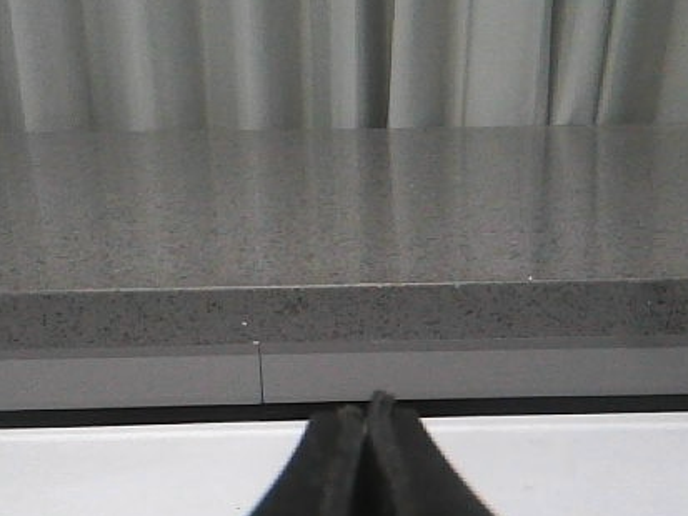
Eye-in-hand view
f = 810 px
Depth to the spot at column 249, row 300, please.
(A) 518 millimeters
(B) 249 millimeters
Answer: A
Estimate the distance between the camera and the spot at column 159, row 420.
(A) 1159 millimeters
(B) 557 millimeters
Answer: B
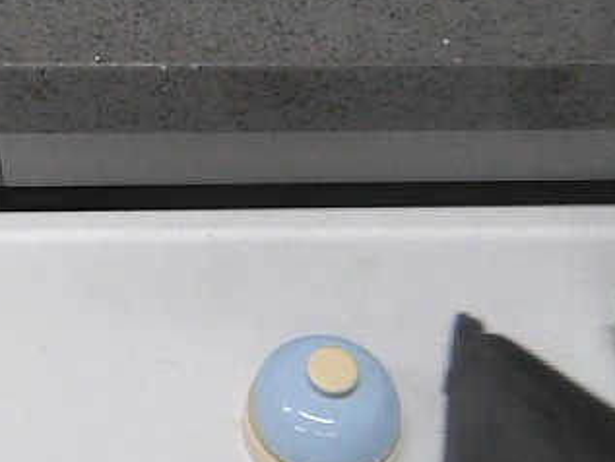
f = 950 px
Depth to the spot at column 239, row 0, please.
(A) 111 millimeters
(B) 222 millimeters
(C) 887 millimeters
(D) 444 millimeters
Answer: D
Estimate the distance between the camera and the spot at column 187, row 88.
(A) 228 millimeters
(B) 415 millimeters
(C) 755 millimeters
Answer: B
